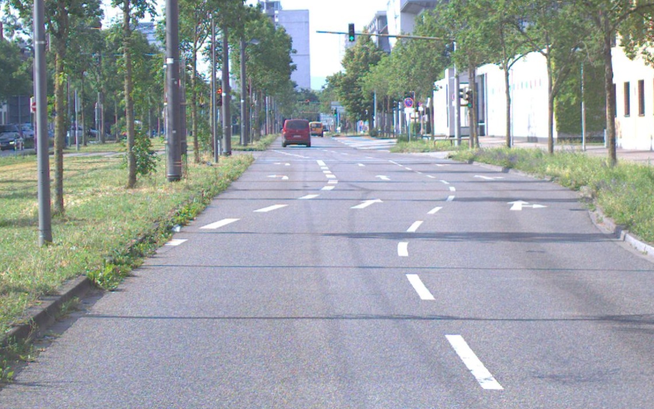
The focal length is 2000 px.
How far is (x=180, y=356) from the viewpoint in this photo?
44.8 feet

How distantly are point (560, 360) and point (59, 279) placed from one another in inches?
218

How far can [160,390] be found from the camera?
11785 mm

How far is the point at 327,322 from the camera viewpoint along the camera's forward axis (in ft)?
51.7

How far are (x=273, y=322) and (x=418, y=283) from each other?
4194 mm

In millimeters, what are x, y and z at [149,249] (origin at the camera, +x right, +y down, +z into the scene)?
(-2038, 518, 23027)

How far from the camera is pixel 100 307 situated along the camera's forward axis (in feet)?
54.9

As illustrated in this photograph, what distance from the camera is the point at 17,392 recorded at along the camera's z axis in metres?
11.5

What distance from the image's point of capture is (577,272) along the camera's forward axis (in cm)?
2130

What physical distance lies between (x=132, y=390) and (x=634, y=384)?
3091 mm

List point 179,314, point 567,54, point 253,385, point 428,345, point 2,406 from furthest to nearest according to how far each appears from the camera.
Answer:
point 567,54 > point 179,314 > point 428,345 > point 253,385 > point 2,406

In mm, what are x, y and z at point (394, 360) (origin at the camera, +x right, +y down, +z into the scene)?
(449, 1028, 13342)

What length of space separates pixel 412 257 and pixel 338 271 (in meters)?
2.58

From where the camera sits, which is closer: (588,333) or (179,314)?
(588,333)

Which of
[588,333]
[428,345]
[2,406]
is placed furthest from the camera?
[588,333]

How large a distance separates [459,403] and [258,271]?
9750 mm

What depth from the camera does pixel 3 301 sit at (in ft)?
50.2

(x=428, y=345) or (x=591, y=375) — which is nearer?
(x=591, y=375)

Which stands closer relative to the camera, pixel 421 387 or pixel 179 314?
pixel 421 387

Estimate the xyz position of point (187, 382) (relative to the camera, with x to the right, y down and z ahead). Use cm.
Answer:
(-84, 107, 1214)

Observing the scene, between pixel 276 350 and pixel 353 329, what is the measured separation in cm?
152

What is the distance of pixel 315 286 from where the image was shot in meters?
19.2

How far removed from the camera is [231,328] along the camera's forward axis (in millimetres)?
15224
